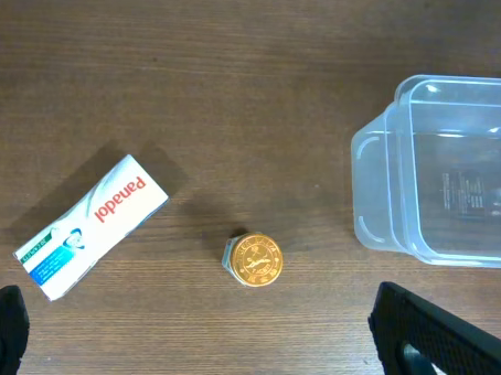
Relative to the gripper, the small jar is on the right.
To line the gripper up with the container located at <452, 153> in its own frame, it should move 0.245m right and 0.061m down.
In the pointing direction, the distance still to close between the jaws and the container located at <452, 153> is 0.254m.
